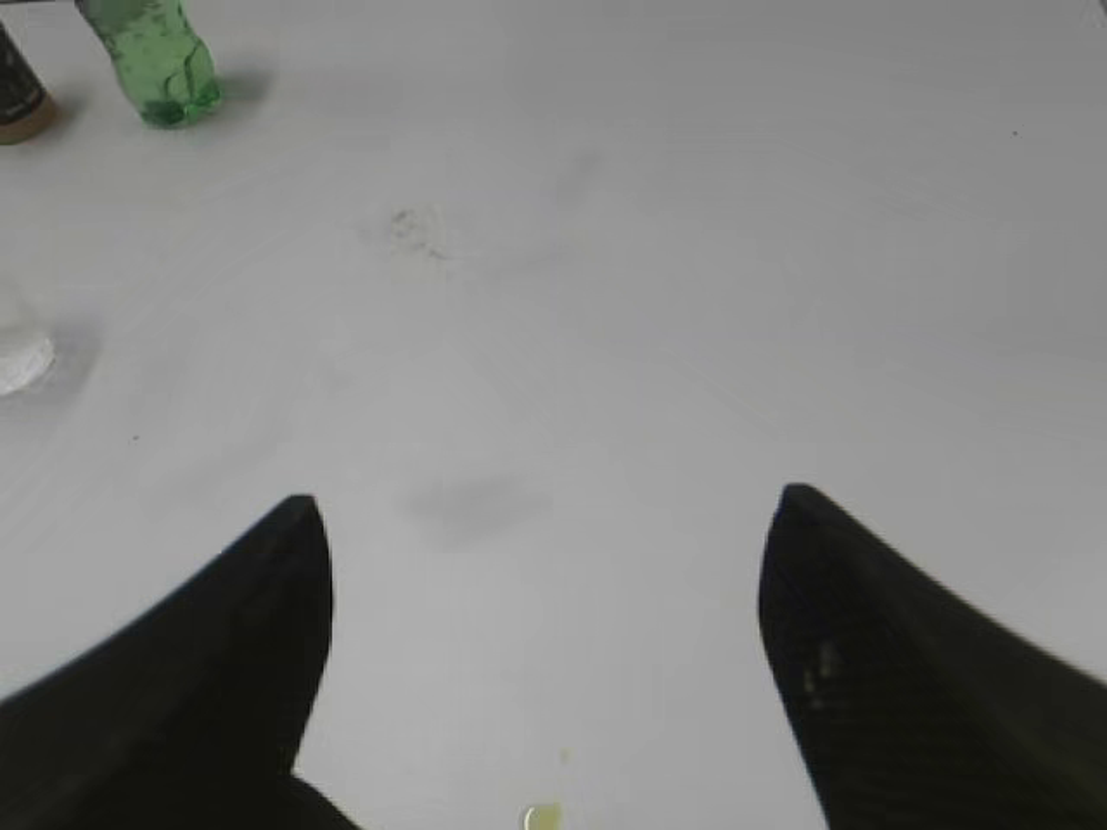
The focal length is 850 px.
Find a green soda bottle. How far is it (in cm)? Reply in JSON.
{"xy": [163, 64], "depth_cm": 53.8}
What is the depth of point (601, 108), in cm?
52.9
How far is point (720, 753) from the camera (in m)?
0.305
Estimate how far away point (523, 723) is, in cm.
31.8
